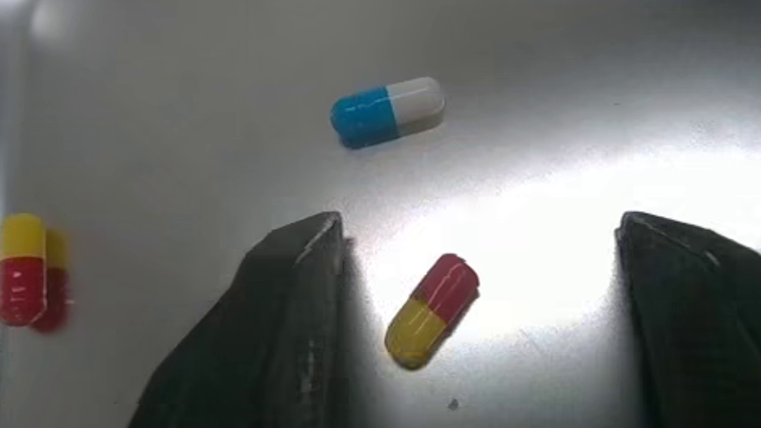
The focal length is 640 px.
How far from the pinched capsule near (446, 291) is the blue-white capsule near (374, 115)?

33 mm

Report the longest visible dimension of the blue-white capsule near (374, 115).

20 mm

For this image, determine the depth of the blue-white capsule near (374, 115).

110 mm

Please tell me the depth of the pinched capsule near (446, 291) as seen from the camera.

100 mm

